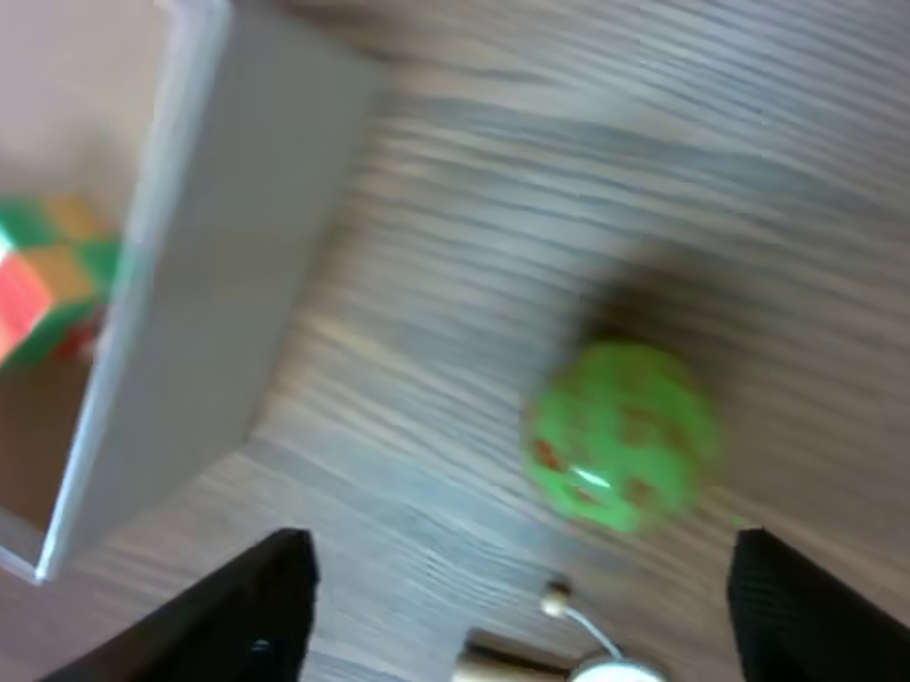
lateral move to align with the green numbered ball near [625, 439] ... right: 3.3 centimetres
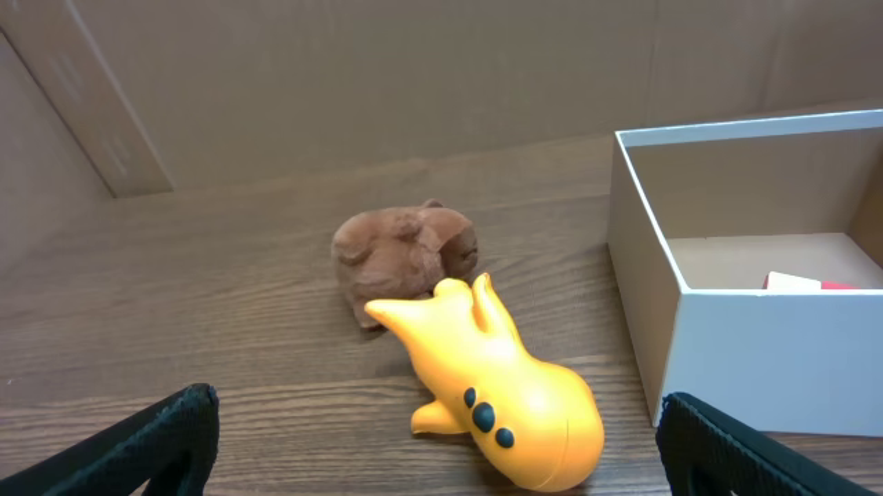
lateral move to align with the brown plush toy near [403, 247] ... left: 2.8 centimetres
